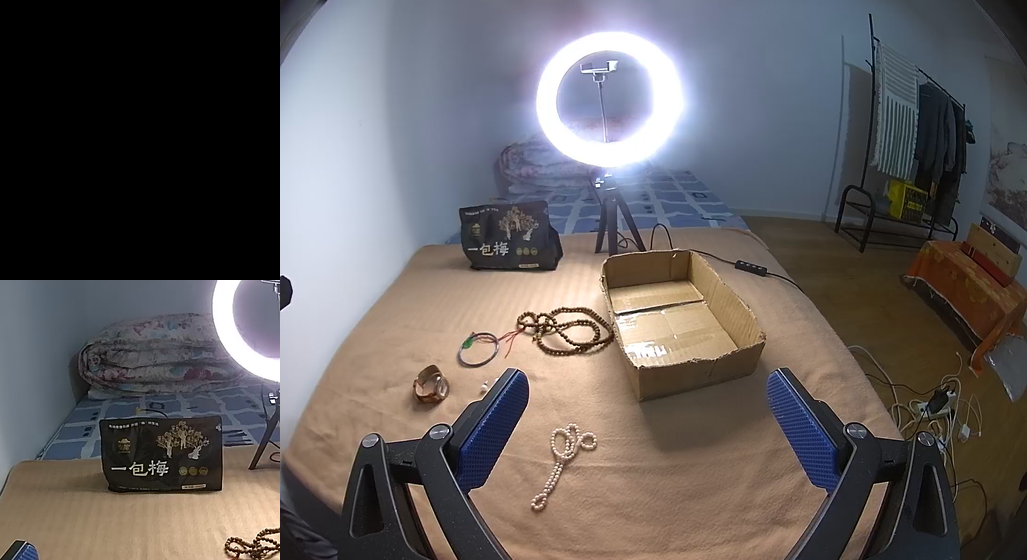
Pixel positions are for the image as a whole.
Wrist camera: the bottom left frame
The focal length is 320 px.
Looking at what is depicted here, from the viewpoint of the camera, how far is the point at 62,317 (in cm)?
122.4

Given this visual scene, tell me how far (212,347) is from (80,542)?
1020mm

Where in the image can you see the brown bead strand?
(272, 549)

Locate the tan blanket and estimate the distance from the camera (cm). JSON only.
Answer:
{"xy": [74, 532], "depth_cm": 51.9}

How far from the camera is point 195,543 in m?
0.468

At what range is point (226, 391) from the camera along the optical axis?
1321mm

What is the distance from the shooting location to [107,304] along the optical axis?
5.517 feet

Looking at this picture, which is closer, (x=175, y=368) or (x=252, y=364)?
(x=252, y=364)

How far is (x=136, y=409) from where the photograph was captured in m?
1.184

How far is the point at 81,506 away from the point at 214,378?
0.930 meters

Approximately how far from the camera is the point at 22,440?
2.676 feet

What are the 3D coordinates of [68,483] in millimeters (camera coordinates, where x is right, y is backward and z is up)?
(-157, -681, -136)

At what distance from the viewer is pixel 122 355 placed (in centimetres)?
129.7

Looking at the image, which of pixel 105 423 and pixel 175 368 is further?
pixel 175 368

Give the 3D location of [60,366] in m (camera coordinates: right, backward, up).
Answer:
(-0.302, -1.186, 0.204)

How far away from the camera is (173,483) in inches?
24.13

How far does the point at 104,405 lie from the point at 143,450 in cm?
69.9

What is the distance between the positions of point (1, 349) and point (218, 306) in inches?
20.27

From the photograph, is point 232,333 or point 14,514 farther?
point 14,514
